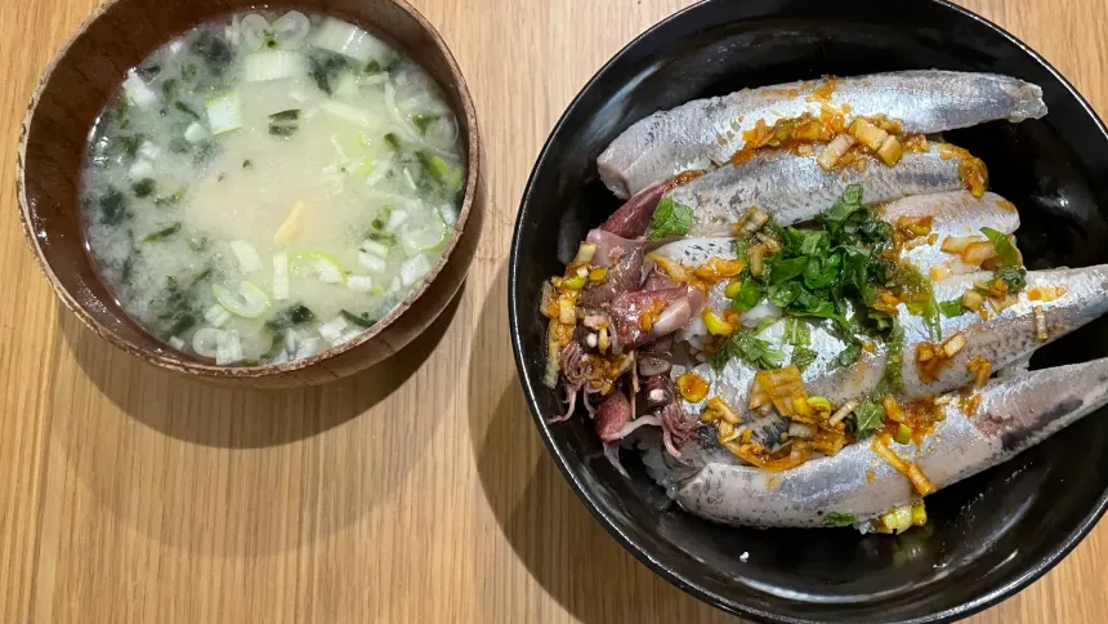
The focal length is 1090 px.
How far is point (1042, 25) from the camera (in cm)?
36.3
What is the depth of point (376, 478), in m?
0.342
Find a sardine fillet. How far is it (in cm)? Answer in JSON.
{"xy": [937, 455], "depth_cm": 29.7}
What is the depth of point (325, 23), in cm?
33.5
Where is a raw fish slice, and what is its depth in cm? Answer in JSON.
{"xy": [974, 330], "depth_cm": 29.8}
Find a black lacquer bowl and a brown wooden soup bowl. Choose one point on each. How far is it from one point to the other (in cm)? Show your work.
Black lacquer bowl: at (1055, 231), depth: about 31.1 cm
Brown wooden soup bowl: at (160, 26), depth: about 32.5 cm
Offset in the image plane: about 26.8 cm
Depth offset = 32.5 - 31.1 = 1.4 cm
Distance = sqrt(offset in the image plane^2 + depth offset^2) = sqrt(26.8^2 + 1.4^2) = 26.8 cm
